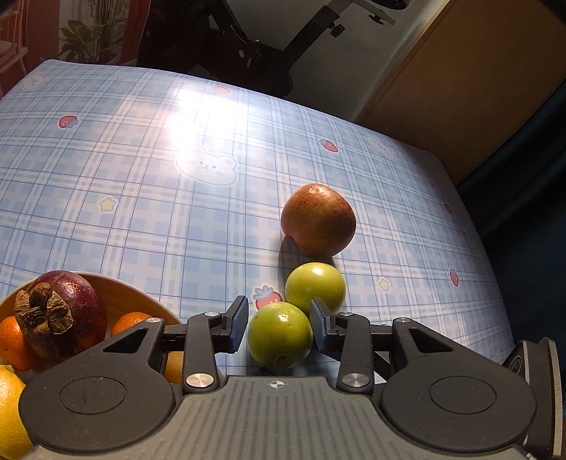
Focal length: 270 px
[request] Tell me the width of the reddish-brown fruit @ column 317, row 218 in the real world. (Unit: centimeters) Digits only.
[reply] 6.3
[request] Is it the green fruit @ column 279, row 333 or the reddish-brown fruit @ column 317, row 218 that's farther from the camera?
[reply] reddish-brown fruit
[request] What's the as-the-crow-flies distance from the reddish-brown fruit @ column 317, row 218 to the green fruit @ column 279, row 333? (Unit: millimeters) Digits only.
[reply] 95
